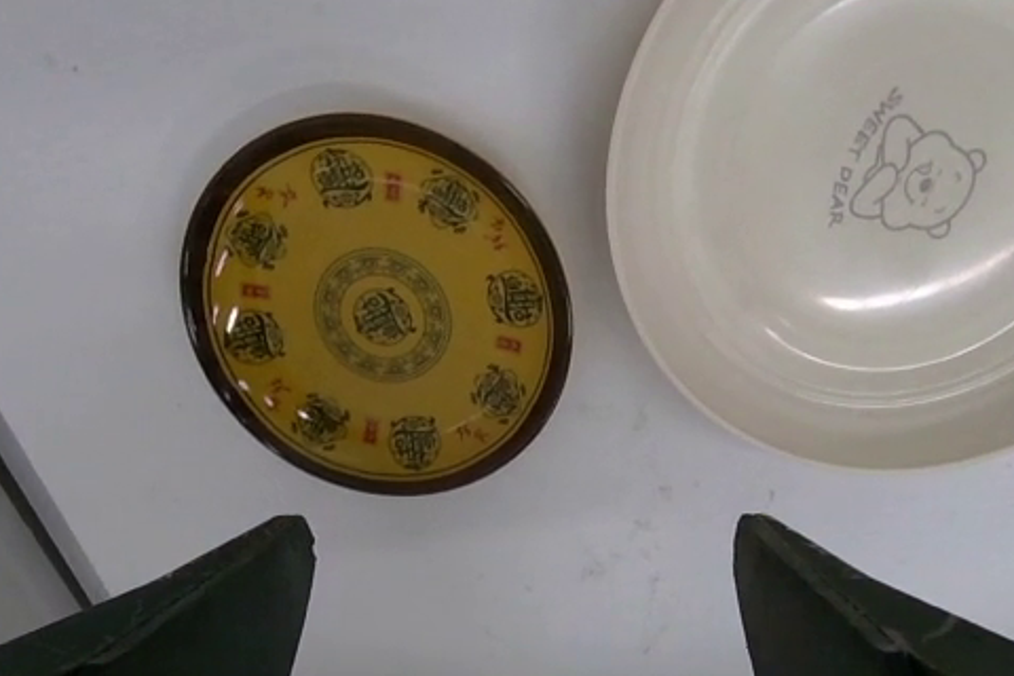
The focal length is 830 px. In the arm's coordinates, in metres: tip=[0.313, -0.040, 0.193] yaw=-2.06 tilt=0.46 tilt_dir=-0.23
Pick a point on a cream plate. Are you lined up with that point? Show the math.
Cream plate: pixel (924, 176)
Spot straight below the gripper: (592, 280)
Offset right in the picture ≈ 0.108 m
Offset up in the picture ≈ 0.042 m
Picture right, in the arm's axes = (cos(yaw), sin(yaw)) = (cos(-2.06), sin(-2.06)) = (-0.470, -0.883)
Picture up, in the arm's axes = (-sin(yaw), cos(yaw)) = (0.883, -0.470)
Move = offset right * picture right + offset up * picture up = 0.108 * (-0.470, -0.883) + 0.042 * (0.883, -0.470) = (-0.014, -0.115) m
Target = tip + move = (0.313, -0.040) + (-0.014, -0.115) = (0.299, -0.155) m
Length of the move = sqrt((-0.014)^2 + (-0.115)^2) = 0.116 m
Lined up (within 0.02 m)? 0.116 >= 0.02, so no
